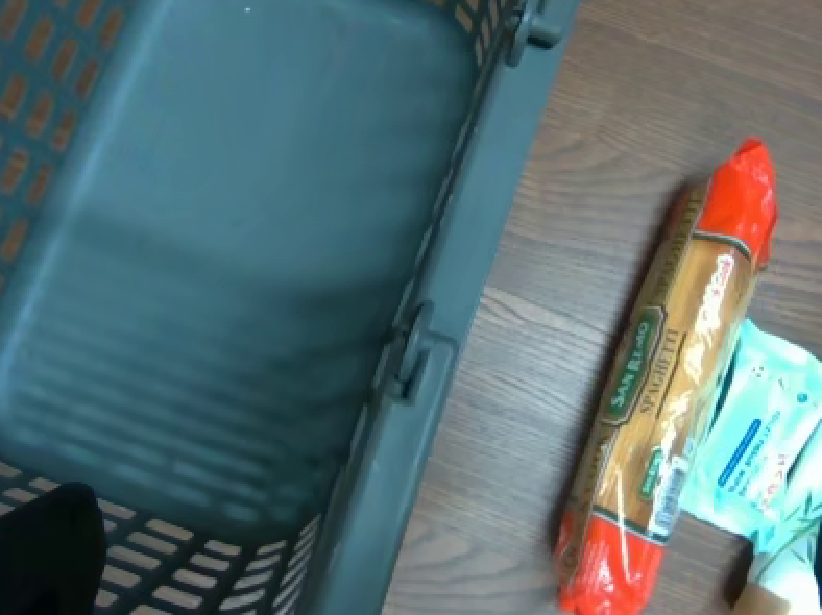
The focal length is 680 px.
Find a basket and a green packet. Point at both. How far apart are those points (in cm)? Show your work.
Basket: pixel (161, 117), depth ≈ 44.2 cm
Green packet: pixel (783, 392), depth ≈ 42.3 cm
Gap across the image ≈ 43.5 cm
Depth gap = 44.2 - 42.3 = 1.9 cm
Total distance = √(gap across the image² + depth gap²) = √(43.5² + 1.9²) = 43.5 cm
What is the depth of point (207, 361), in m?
0.420
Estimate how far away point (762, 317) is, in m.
0.464
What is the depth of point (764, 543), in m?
0.412
